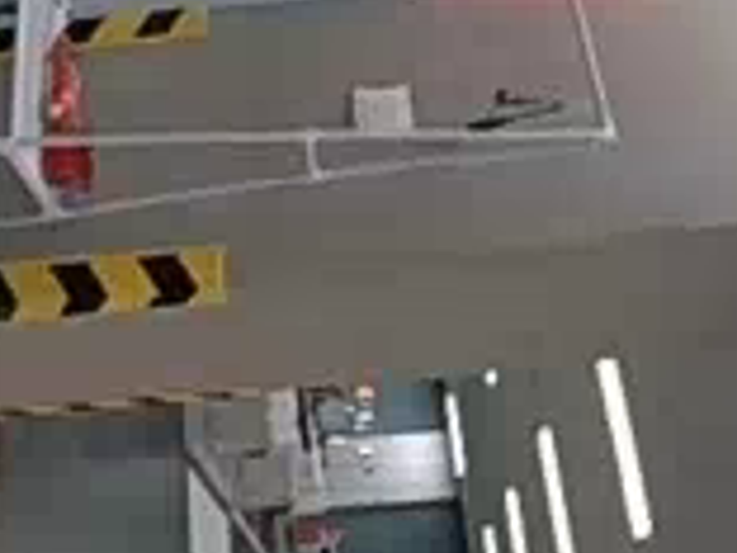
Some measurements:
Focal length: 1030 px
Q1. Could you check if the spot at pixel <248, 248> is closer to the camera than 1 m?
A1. no

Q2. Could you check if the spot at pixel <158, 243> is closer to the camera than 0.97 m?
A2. no

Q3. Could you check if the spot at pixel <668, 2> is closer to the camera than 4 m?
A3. yes

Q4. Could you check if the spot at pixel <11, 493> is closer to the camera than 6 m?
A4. yes

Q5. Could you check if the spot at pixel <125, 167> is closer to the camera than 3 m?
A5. yes

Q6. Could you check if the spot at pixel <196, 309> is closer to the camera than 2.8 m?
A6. yes

